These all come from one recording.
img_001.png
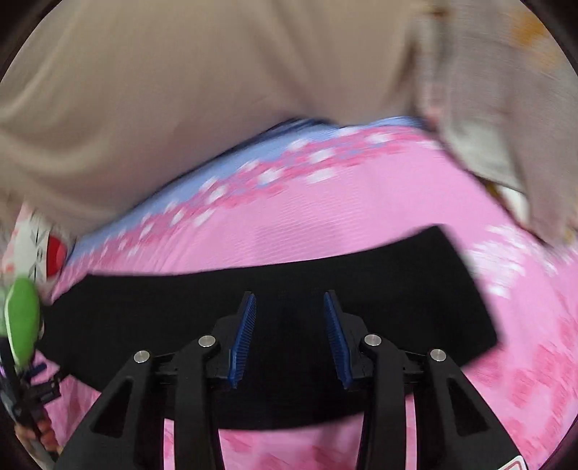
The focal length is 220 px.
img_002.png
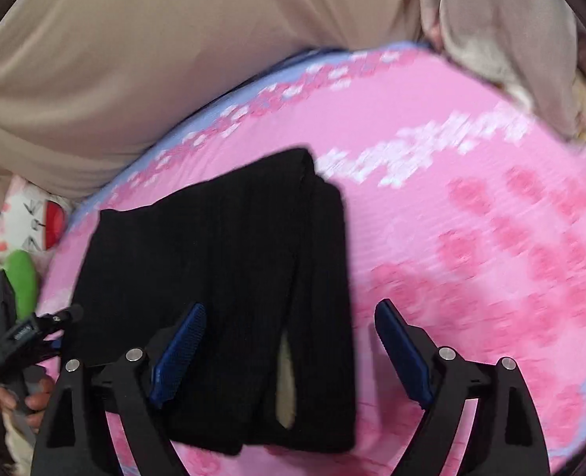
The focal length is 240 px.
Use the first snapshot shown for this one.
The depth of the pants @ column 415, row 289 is 0.153 meters.
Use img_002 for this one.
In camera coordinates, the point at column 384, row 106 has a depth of 0.244 meters.
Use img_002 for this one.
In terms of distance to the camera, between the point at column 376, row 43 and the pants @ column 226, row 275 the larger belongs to the point at column 376, row 43.
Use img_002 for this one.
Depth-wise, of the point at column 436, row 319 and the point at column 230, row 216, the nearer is the point at column 436, row 319.
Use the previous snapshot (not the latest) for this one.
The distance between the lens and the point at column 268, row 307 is 0.185 meters.
